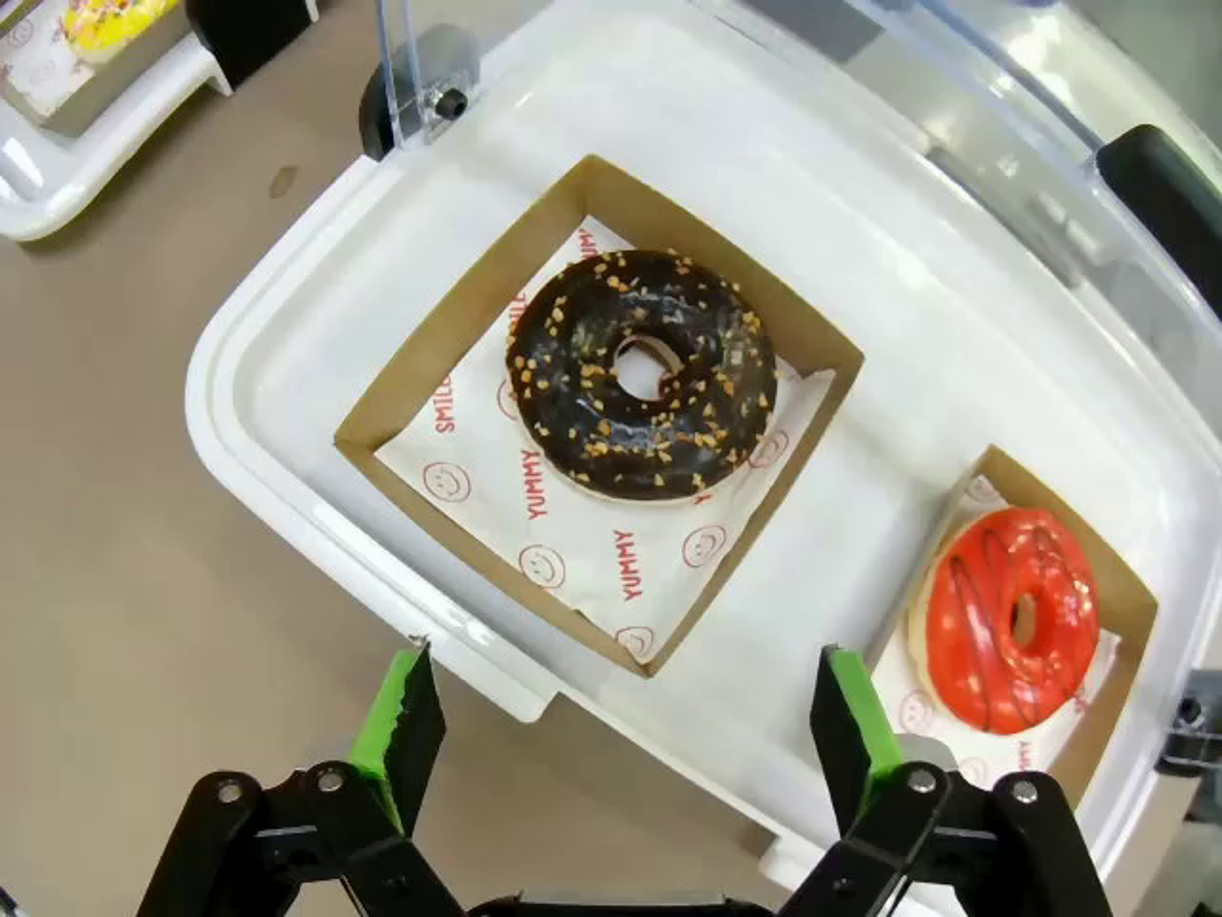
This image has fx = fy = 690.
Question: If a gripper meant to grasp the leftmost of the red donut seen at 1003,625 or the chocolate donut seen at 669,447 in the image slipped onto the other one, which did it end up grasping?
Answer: The red donut.

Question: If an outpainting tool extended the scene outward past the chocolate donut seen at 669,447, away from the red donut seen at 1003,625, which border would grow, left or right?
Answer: Left.

